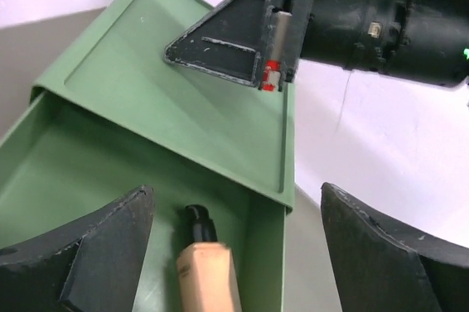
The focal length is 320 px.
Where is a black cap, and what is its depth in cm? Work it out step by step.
Position in the image: (202, 226)
Endpoints: (191, 225), (212, 220)
Size in the image = sqrt((212 - 191)^2 + (225 - 220)^2) = 22 px
Actual size ≈ 1.6 cm
Depth = focal length * actual size / size in the image = 320 * 1.6 / 22 = 23.3 cm
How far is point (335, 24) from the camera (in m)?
0.195
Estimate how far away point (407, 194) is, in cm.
56.3
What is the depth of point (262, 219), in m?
0.267
